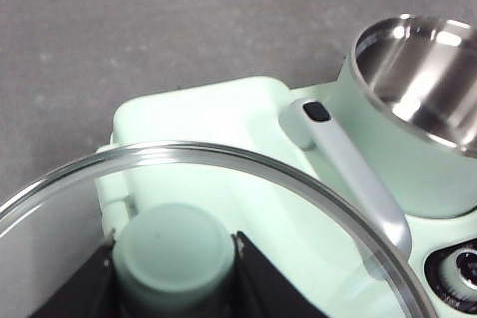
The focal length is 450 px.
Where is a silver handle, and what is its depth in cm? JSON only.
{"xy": [305, 120], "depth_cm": 34.1}
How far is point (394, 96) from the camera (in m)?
0.450
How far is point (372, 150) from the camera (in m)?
0.354
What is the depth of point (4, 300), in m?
0.160
